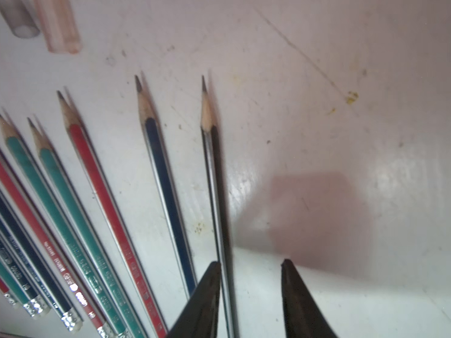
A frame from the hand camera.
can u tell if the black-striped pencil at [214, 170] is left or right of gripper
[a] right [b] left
[b] left
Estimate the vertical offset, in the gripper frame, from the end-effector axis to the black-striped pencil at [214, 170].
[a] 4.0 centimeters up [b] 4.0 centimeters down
[a] 4.0 centimeters up
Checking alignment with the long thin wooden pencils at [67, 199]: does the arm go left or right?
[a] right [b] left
[b] left
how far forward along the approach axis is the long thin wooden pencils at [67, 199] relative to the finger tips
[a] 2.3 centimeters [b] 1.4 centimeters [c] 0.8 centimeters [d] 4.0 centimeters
[d] 4.0 centimeters
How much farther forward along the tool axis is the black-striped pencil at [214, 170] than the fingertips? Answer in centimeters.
2.0 centimeters
